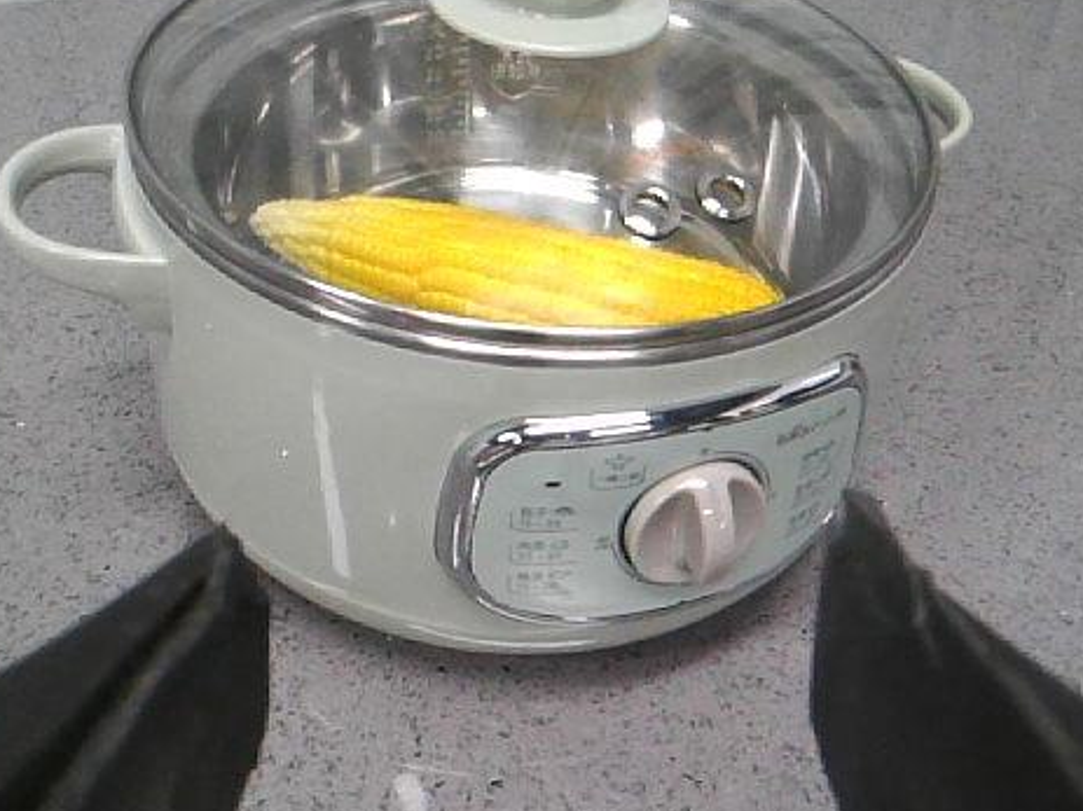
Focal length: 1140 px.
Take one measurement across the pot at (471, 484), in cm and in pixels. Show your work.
Physical span: about 23.7 cm
Edges: (133, 57), (852, 468)
Apparent span = sqrt((852 - 133)^2 + (468 - 57)^2) = 828 px
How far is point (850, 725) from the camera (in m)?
0.105
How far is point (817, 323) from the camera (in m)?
0.287
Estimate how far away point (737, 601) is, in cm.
38.2
